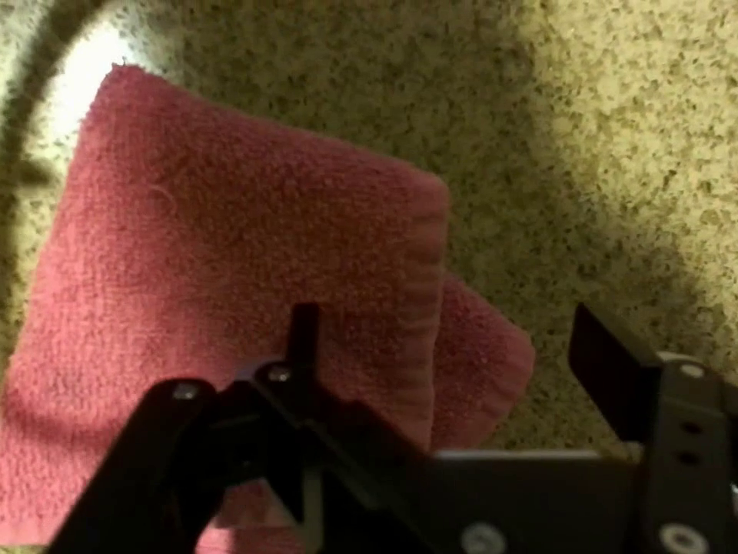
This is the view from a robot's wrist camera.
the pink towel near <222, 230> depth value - 15.9 cm
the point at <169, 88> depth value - 15.8 cm
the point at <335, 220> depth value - 15.8 cm
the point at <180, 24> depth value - 18.5 cm
